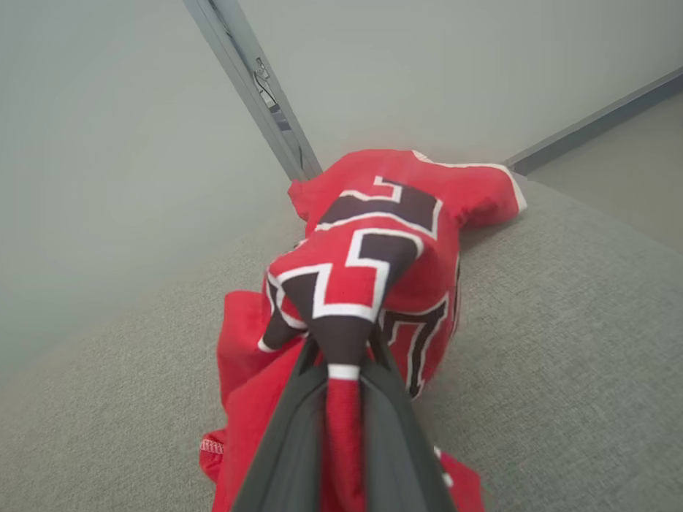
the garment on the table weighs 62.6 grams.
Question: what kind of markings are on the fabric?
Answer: it has black shapes edged with thick white outlines.

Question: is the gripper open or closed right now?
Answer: closed, pinching the fabric

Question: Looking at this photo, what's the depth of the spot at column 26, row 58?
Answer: 0.562 meters

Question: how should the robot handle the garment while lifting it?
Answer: keep a firm pinch on the fabric and lift slowly so it doesn't slip or snag.

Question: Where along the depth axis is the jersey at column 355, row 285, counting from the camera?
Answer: 0.085 meters

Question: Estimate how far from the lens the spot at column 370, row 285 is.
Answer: 0.086 meters

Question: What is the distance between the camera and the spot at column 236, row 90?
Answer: 0.662 meters

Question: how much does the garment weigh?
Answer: it weighs 62.6 grams.

